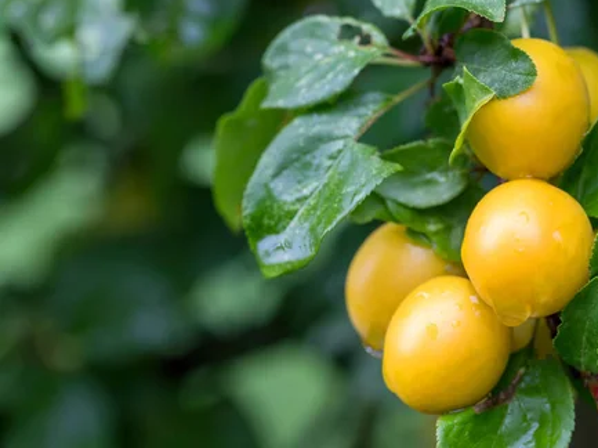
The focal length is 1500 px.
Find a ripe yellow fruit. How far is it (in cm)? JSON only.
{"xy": [526, 249], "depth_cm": 32.4}
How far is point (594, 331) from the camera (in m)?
0.330
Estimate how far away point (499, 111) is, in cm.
34.2
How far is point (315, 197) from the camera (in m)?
0.360
